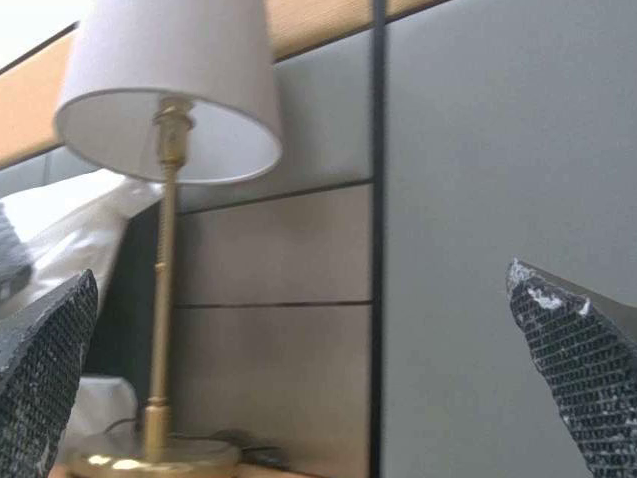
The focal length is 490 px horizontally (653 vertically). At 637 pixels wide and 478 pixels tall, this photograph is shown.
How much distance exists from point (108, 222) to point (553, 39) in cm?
66.4

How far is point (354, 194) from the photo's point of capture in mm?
654

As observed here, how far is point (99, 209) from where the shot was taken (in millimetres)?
785

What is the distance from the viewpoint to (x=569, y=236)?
0.54 meters

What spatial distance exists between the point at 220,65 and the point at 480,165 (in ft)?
1.03

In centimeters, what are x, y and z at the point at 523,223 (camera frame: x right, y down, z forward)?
(22.2, -1.2, 56.4)

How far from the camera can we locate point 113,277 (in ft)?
2.66

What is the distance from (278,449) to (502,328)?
32.0cm

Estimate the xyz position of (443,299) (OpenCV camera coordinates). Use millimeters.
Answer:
(145, 54, 593)

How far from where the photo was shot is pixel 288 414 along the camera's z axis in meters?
0.67

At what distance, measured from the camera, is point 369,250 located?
0.64 meters

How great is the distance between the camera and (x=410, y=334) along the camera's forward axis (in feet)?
1.98

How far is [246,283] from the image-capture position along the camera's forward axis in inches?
28.87

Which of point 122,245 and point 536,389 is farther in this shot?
point 122,245

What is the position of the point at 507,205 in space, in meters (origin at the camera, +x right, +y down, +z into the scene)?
(0.208, -0.027, 0.573)

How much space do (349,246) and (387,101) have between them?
149mm

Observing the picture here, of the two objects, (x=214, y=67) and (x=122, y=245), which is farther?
(x=122, y=245)

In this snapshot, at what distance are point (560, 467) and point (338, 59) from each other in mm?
455

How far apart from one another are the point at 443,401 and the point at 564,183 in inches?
8.63

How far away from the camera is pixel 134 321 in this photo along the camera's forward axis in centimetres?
78.8

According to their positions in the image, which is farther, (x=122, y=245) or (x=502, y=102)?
(x=122, y=245)
